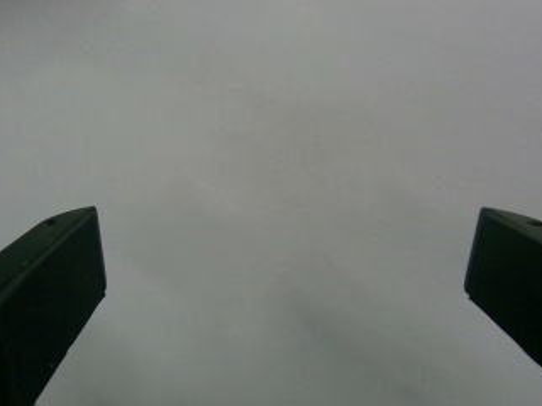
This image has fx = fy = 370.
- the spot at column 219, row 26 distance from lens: 23.6 cm
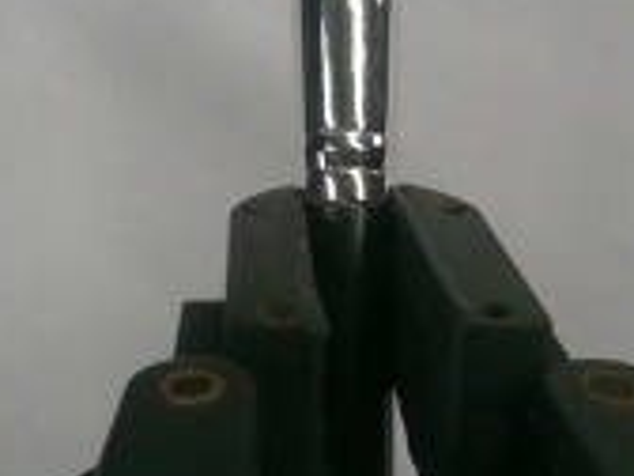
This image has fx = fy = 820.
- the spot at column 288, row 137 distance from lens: 19.1 cm
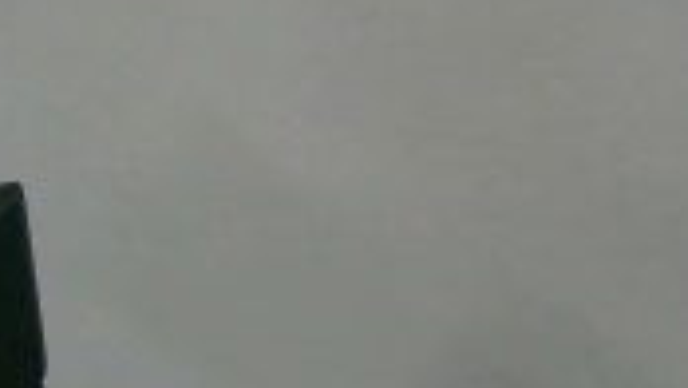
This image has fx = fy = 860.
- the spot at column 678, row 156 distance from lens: 16.9 cm
